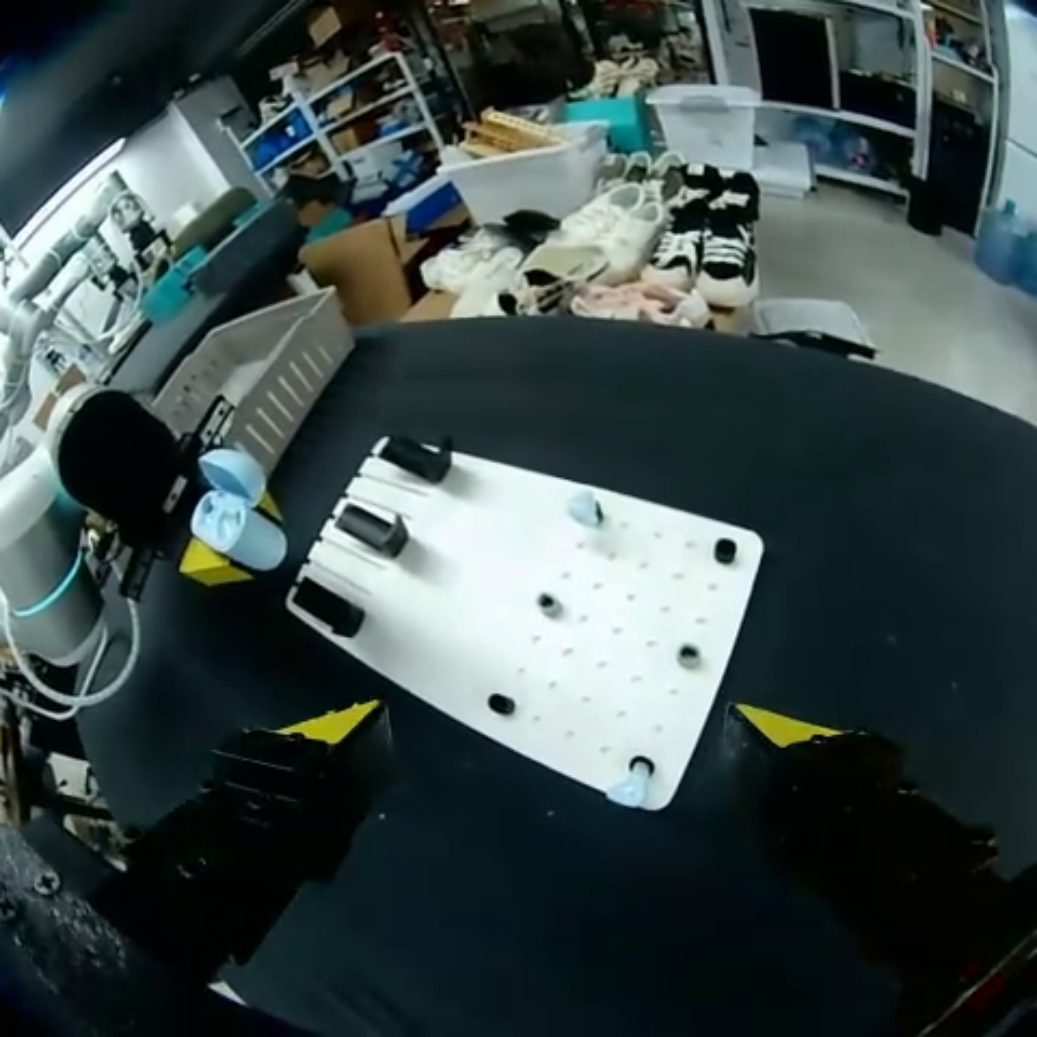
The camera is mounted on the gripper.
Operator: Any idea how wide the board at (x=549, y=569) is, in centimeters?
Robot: 15.9 cm
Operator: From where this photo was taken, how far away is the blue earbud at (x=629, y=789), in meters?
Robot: 0.172 m
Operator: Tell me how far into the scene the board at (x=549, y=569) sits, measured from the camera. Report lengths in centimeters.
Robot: 26.5 cm
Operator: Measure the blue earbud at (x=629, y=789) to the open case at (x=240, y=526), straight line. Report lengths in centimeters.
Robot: 19.5 cm
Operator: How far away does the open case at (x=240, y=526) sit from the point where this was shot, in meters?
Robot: 0.153 m
